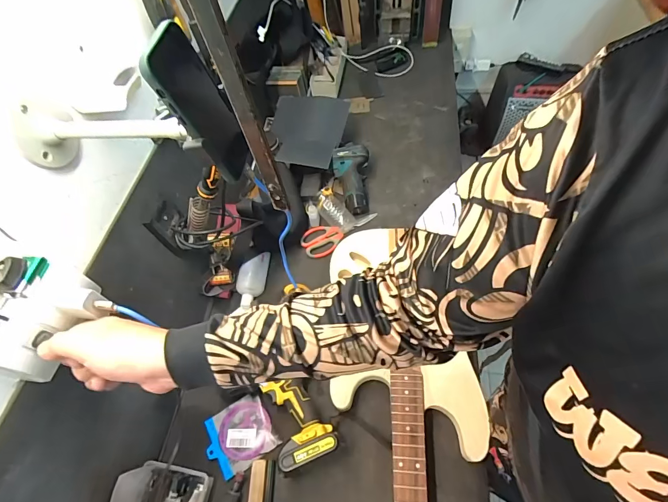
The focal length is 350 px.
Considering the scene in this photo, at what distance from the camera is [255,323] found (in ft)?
1.186

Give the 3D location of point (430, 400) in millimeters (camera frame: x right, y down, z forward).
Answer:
(171, 265, 616)

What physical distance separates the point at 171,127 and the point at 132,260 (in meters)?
0.290

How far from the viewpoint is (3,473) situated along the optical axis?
1.276ft

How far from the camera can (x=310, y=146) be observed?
99.5 centimetres

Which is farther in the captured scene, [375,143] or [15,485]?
[375,143]

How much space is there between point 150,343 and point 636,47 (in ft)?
1.376

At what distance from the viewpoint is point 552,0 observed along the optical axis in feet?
3.589

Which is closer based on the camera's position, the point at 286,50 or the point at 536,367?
the point at 536,367

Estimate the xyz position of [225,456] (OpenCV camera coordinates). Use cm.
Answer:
(-19.9, 37.6, 63.6)

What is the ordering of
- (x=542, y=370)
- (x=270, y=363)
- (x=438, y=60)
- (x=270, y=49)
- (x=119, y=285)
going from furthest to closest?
1. (x=438, y=60)
2. (x=270, y=49)
3. (x=119, y=285)
4. (x=270, y=363)
5. (x=542, y=370)

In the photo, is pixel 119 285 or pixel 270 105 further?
pixel 270 105

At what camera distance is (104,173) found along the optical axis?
50.8 centimetres

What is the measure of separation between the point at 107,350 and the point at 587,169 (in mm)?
413

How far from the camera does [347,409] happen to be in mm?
645

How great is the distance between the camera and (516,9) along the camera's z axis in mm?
1150

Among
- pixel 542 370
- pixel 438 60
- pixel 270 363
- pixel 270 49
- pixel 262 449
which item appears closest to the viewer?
pixel 542 370

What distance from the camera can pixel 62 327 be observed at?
398 millimetres

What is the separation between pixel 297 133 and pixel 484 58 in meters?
0.798

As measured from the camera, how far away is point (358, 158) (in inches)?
35.47

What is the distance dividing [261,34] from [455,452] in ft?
3.575

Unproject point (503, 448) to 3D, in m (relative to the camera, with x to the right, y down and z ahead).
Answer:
(0.250, 0.291, 0.513)

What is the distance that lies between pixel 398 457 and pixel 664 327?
19.92 inches
